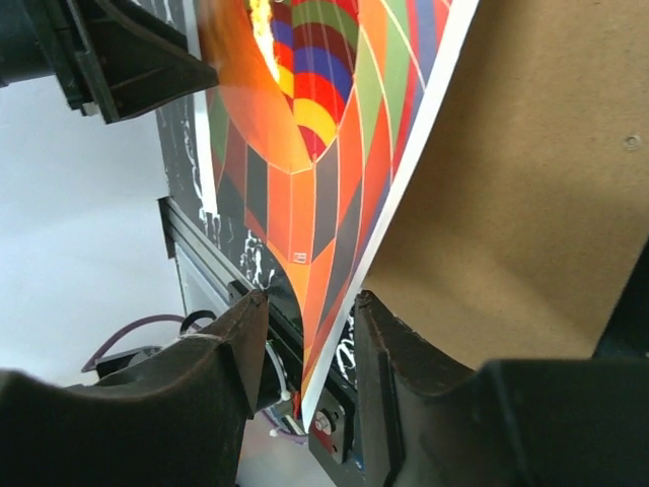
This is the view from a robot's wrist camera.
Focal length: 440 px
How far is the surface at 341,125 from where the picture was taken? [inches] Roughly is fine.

9 in

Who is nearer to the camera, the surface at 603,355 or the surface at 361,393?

the surface at 361,393

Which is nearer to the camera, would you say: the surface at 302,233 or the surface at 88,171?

the surface at 302,233

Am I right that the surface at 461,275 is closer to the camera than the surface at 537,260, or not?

no

